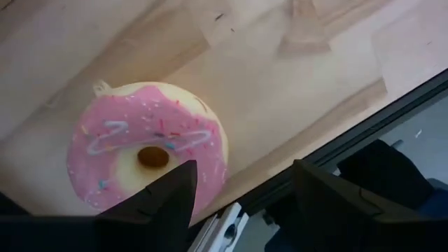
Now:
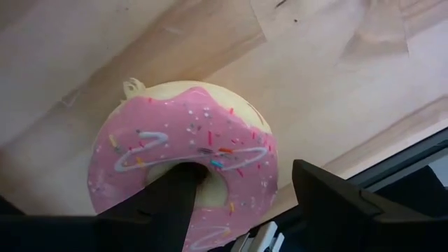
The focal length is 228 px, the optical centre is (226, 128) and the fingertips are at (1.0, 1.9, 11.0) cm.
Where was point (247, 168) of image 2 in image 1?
[195, 148]
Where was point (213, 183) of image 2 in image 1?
[169, 162]
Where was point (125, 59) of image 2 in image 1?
[95, 66]
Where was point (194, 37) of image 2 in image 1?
[150, 47]
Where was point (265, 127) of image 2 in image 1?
[210, 115]
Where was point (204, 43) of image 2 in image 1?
[159, 51]
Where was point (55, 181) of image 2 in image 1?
[42, 172]
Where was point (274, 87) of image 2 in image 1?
[222, 85]
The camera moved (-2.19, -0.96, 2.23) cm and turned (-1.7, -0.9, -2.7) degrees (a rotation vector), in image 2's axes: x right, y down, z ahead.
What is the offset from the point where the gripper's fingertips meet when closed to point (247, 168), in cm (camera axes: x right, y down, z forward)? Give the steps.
Match in image 1: (195, 148)
Lens distortion: small
Without the rotation = (195, 148) rotated by (1.7, 0.9, 2.7) degrees = (198, 140)
Parallax in x = 198 - 247 = -49 px
Pixels from centre = 198 - 226 = -28 px
Depth = (focal length * move right - pixels from centre * move ahead) / parallax = (228 * (-2.19) - (-28) * 2.23) / (-49) = (-499.32 - (-62.44)) / (-49) = -436.88 / (-49) = 8.9 cm
Right of the camera = (x - centre x) * depth / focal length = (247 - 226) * 8.9 / 228 = 0.8 cm
Down from the camera = (y - centre y) * depth / focal length = (168 - 128) * 8.9 / 228 = 1.6 cm
Offset = (right, down, depth) - fingertips = (0.8, 1.6, 8.9) - (1.0, 1.9, 11.0) = (-0.2, -0.3, -2.1) cm
Between the fingers? maybe
